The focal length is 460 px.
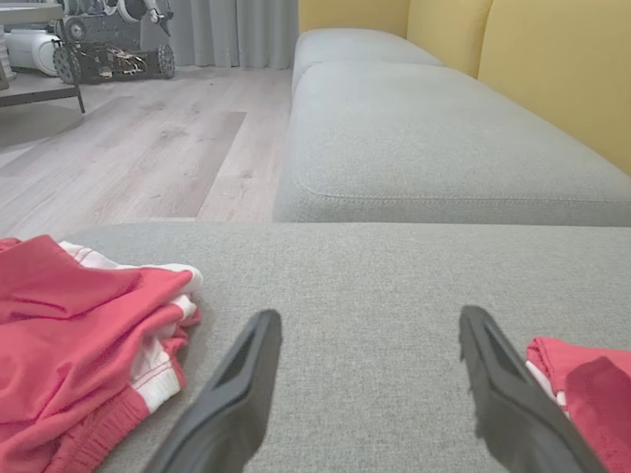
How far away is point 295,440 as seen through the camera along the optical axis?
0.718ft

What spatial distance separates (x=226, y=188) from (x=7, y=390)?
4.256ft

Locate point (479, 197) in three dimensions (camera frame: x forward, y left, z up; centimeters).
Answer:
(60.9, -22.4, 5.4)

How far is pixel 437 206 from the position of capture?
0.61 m

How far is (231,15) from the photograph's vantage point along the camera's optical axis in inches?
136.55

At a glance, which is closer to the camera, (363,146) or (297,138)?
(363,146)

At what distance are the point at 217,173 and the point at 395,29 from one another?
1.60m

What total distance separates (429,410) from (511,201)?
453 millimetres

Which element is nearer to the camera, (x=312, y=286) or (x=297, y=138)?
(x=312, y=286)

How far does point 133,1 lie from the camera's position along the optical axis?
3041 millimetres

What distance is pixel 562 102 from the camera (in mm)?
972

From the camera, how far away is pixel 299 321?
30.1 cm

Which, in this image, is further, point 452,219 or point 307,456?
point 452,219

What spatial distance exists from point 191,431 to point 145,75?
334.7cm

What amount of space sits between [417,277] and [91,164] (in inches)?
63.59

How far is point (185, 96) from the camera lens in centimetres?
268.8

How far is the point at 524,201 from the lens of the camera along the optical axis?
0.61 meters

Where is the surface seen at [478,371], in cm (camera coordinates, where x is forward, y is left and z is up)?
(8.5, -3.2, -2.7)

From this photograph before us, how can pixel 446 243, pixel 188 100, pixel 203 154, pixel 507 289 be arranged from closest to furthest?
pixel 507 289 → pixel 446 243 → pixel 203 154 → pixel 188 100

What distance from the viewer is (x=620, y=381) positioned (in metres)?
0.18

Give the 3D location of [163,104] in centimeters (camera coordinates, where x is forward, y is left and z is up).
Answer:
(251.3, 76.8, 67.5)

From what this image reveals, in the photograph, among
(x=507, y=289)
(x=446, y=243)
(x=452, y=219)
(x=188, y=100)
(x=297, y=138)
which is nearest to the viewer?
(x=507, y=289)

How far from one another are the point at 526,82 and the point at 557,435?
128.4cm
